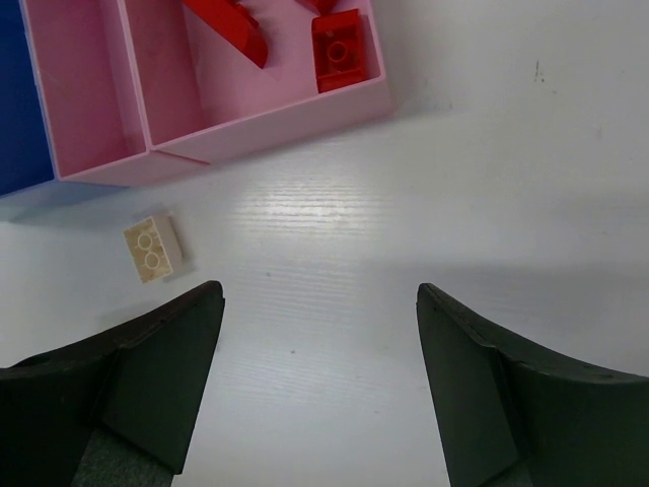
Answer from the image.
Between the spot at pixel (365, 373) and the spot at pixel (57, 327), the one lying at greater depth is the spot at pixel (57, 327).
The spot at pixel (374, 95) has a depth from the camera of 228 mm.
From the camera's viewpoint, the farther of the spot at pixel (286, 157) and the spot at pixel (50, 230) is the spot at pixel (50, 230).
The distance between the camera and the spot at pixel (476, 234) comes out to 268 mm.
Measured point to point, the spot at pixel (286, 157) and the spot at pixel (50, 230) are 233 mm apart.
From where the picture was taken, the spot at pixel (261, 461) is about 317 mm away.
The Euclidean distance from the spot at pixel (365, 373) to the spot at pixel (261, 461) measures 116 mm.
